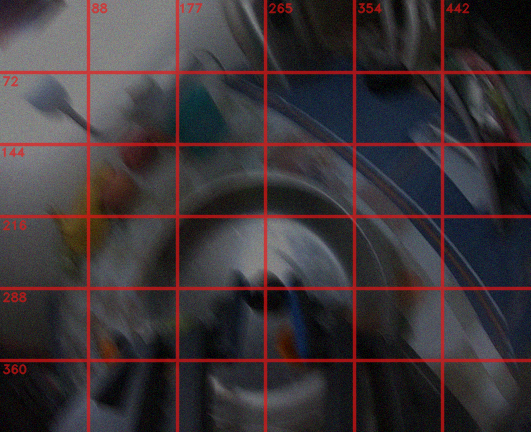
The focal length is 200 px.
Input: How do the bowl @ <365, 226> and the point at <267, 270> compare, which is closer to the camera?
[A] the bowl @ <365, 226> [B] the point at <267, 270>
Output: A
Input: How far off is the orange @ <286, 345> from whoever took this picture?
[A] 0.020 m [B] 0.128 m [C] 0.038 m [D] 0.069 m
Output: B
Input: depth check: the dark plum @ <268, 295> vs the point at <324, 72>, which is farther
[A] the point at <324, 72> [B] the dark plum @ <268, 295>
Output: A
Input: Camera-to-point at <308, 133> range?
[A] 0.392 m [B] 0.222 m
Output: B
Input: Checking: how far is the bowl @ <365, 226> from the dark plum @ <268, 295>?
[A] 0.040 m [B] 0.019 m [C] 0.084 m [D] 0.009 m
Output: C
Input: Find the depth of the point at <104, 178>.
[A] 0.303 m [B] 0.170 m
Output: A
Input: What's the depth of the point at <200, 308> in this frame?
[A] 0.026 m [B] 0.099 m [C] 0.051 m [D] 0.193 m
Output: D
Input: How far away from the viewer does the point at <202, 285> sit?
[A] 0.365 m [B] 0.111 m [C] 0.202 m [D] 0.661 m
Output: C
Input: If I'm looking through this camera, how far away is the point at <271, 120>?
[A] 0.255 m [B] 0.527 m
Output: A
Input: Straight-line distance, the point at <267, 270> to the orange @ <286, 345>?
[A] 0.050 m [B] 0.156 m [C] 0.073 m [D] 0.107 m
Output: C
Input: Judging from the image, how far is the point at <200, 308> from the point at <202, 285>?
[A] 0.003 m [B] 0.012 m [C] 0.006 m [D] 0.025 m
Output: D
